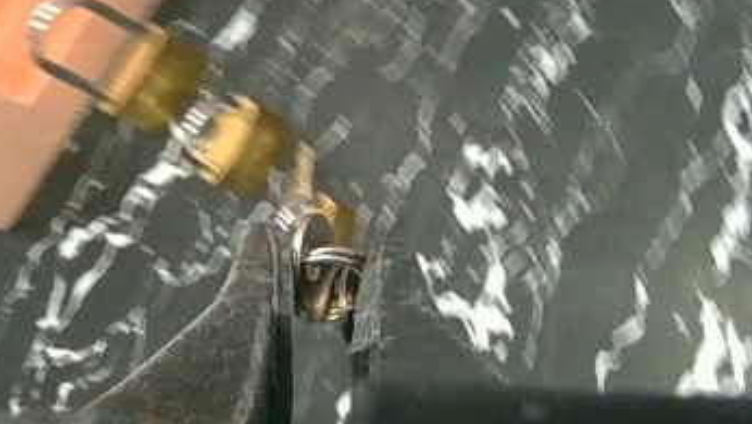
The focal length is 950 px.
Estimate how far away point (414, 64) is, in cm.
50.1
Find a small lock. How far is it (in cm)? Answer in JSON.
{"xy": [248, 142], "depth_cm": 49.2}
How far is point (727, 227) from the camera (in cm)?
40.9
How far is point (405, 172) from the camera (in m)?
0.484
